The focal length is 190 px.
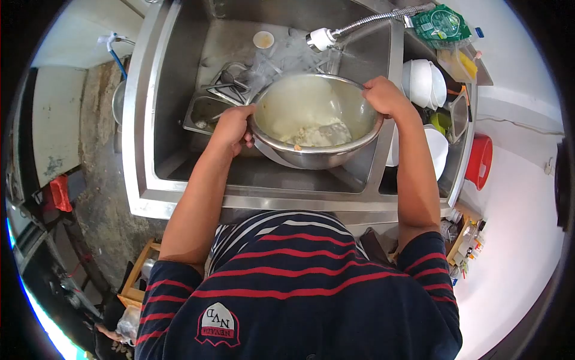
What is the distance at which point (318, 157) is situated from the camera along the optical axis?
391mm

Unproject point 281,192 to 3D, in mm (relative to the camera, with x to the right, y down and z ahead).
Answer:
(-14, 17, 394)

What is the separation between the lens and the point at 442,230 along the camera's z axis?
138.8 centimetres

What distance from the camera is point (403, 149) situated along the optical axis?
0.907 ft

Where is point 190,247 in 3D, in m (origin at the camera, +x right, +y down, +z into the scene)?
(-0.163, 0.105, 0.263)

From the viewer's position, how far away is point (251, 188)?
0.377m

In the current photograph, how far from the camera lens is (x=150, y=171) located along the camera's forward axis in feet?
1.005

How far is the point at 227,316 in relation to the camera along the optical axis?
14.7cm

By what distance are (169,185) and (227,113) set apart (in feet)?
0.632

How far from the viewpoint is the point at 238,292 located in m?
0.176

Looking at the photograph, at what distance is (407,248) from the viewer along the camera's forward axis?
285 mm

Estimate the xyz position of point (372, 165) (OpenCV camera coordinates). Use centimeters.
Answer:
(21.4, -4.7, 43.3)

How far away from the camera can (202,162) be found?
0.281m
